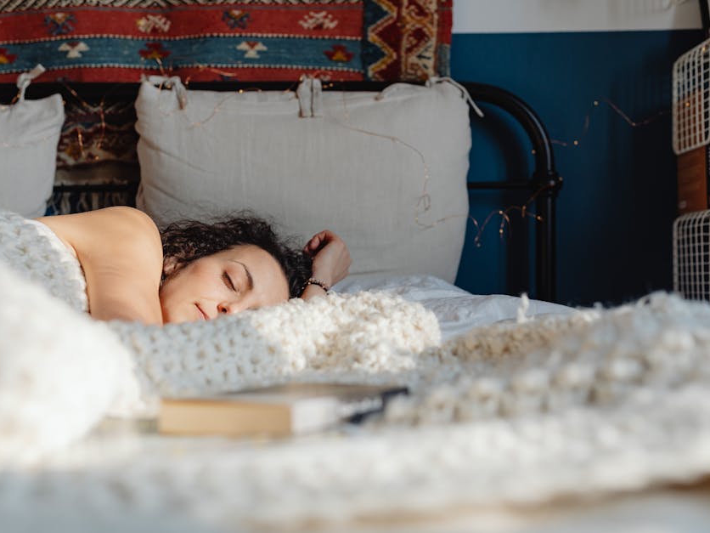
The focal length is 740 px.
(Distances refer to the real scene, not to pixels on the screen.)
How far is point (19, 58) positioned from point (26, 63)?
0.03 metres

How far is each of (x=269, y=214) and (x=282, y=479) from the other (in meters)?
1.44

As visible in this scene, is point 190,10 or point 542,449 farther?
point 190,10

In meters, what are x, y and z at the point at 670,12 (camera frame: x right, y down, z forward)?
(0.95, -0.76, 2.24)

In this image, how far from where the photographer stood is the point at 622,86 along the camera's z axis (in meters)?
2.27

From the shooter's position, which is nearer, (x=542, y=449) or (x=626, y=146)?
(x=542, y=449)

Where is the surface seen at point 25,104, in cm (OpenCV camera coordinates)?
(-83, -41, 186)

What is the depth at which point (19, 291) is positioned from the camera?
46 cm

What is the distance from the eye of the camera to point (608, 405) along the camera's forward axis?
0.47 m

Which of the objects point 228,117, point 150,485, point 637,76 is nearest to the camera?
point 150,485

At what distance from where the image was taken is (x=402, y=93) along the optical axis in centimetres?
192

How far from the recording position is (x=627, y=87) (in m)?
2.27

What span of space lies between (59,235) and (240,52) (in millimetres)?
1090

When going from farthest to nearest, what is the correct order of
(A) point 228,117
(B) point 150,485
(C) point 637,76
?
(C) point 637,76 → (A) point 228,117 → (B) point 150,485

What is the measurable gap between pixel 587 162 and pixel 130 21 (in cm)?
141

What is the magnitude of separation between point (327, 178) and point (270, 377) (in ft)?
3.64

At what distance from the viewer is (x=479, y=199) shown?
88.3 inches

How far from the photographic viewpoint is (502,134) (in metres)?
2.23

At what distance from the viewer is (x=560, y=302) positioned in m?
2.30

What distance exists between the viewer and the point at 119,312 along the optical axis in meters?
1.03

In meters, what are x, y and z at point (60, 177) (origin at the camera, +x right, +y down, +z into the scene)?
(-0.81, -0.24, 2.02)

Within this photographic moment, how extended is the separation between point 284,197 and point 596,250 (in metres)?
1.04

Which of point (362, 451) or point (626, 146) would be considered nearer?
point (362, 451)
